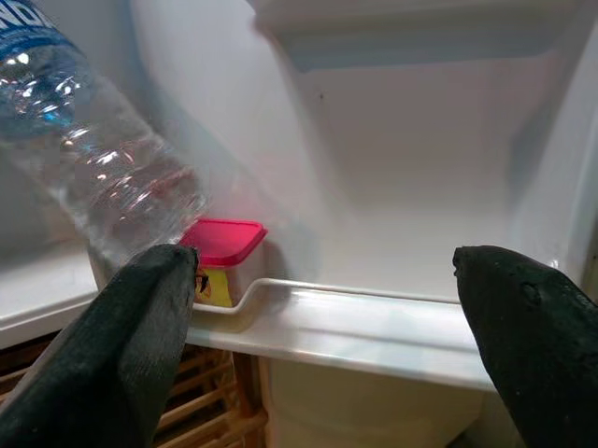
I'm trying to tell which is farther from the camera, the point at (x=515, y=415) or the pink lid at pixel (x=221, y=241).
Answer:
pink lid at pixel (x=221, y=241)
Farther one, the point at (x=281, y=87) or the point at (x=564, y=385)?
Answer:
point at (x=281, y=87)
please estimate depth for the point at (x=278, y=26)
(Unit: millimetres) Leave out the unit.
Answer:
230
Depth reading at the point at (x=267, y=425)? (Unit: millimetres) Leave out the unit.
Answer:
500
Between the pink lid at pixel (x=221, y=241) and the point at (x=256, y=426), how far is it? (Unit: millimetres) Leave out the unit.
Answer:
356
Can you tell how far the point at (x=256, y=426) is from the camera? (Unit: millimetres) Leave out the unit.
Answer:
497
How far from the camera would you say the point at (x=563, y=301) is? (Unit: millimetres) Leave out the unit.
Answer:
66
